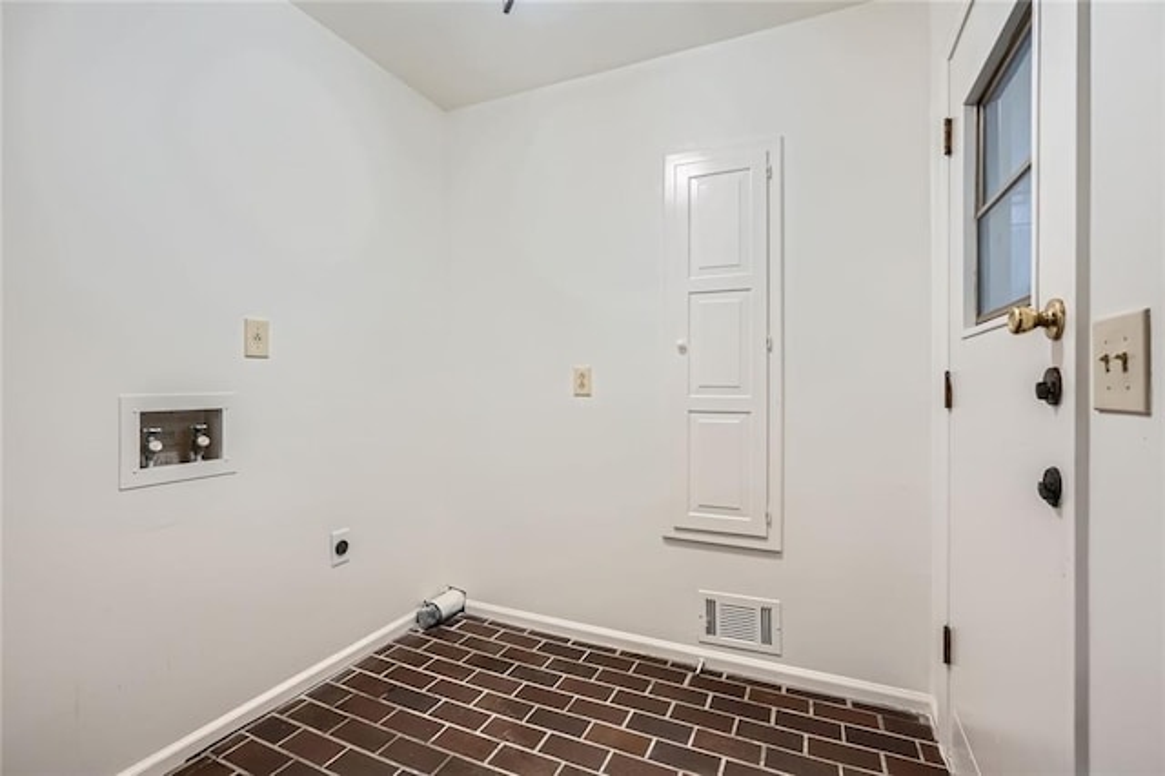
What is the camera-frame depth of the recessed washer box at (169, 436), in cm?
153.3
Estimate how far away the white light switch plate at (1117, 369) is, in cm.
62.2
